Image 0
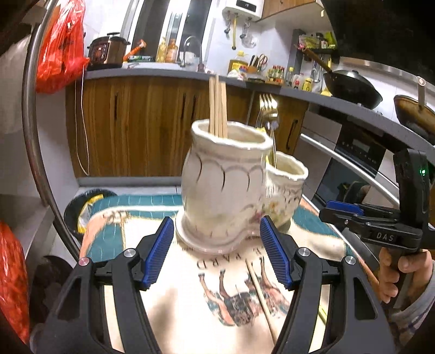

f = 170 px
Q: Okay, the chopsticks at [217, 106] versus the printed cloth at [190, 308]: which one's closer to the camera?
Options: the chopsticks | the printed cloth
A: the printed cloth
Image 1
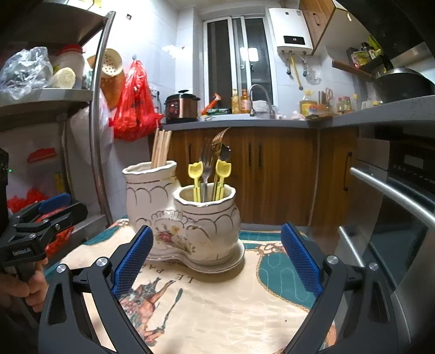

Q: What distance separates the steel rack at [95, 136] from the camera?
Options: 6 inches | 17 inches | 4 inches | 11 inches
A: 17 inches
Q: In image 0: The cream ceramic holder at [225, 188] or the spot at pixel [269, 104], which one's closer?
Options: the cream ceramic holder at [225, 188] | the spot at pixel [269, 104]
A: the cream ceramic holder at [225, 188]
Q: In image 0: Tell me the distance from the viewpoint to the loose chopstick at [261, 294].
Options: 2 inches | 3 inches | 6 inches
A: 6 inches
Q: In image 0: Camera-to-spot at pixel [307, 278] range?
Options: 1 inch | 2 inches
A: 2 inches
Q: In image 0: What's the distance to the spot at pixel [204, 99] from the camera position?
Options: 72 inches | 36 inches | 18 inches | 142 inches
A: 36 inches
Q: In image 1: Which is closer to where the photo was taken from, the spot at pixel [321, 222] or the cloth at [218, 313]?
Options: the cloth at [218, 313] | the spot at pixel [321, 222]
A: the cloth at [218, 313]
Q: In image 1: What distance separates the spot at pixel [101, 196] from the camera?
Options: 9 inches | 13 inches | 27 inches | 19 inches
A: 19 inches
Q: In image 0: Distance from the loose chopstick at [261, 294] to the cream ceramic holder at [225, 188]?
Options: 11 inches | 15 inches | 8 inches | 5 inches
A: 5 inches
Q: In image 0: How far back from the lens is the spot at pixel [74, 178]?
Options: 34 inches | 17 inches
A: 34 inches
